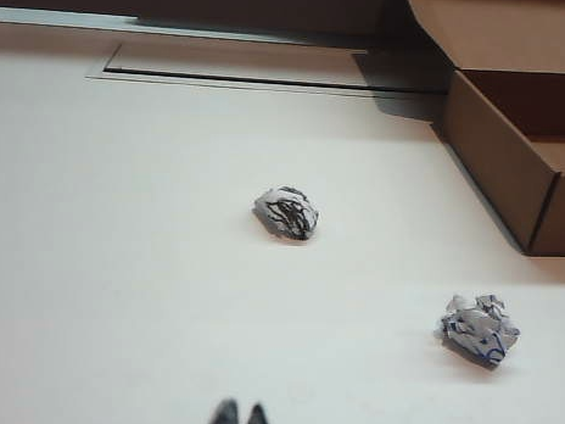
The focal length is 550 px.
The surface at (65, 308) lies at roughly 29.9cm from the camera.
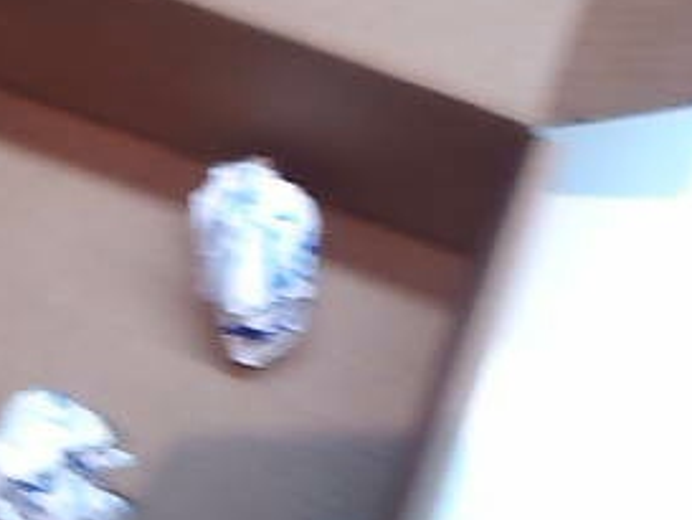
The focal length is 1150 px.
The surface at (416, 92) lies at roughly 25.4cm from the camera.
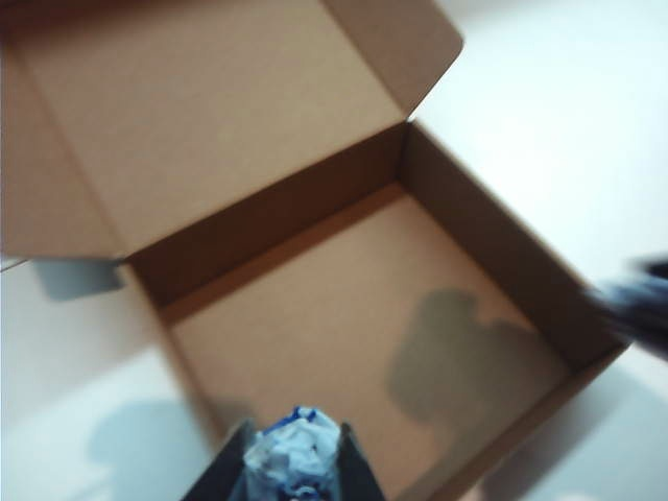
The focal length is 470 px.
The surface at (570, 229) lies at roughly 35.4cm from the camera.
